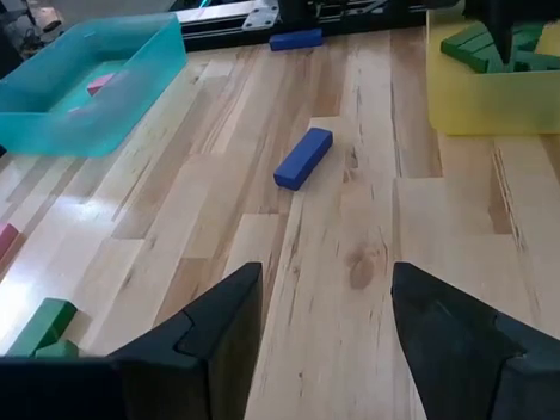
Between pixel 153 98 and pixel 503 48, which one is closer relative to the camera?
pixel 503 48

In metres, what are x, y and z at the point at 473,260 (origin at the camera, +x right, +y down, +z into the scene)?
(0.140, 0.037, 0.273)

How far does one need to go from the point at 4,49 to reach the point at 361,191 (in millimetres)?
3880

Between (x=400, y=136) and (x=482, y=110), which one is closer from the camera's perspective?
(x=482, y=110)

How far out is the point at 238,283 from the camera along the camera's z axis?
0.294ft

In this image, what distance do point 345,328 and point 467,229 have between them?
124mm

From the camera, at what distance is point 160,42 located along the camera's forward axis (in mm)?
536

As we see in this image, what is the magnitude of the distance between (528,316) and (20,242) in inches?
17.57

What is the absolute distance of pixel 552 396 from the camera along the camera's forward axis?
4.9 centimetres

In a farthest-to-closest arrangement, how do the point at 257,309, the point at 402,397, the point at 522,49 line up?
the point at 522,49 > the point at 402,397 > the point at 257,309

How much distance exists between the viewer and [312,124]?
0.426 meters

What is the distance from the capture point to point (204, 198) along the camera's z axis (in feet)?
1.249

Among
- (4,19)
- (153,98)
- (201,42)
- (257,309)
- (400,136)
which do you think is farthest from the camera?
(4,19)

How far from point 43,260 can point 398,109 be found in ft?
1.263

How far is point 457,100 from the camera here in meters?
0.336

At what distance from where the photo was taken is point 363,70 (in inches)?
18.96

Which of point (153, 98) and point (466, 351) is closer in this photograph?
point (466, 351)

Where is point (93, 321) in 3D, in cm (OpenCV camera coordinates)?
(-14.7, 8.8, 30.9)

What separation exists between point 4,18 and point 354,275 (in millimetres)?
4562

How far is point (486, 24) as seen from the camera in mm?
336

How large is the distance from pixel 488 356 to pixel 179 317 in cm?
5.4

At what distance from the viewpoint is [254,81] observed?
1.699 feet

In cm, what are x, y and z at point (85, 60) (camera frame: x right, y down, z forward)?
(-31.2, -24.1, 63.3)
